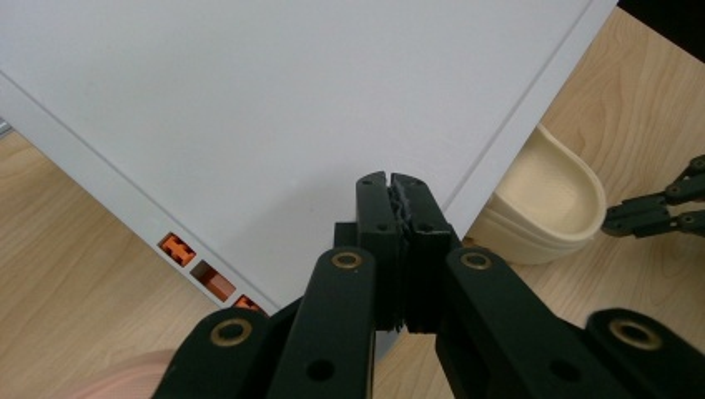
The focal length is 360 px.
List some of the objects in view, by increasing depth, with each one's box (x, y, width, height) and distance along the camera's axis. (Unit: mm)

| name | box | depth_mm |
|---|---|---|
| orange plastic block | [160, 233, 36, 33] | 99 |
| white box | [0, 0, 615, 313] | 116 |

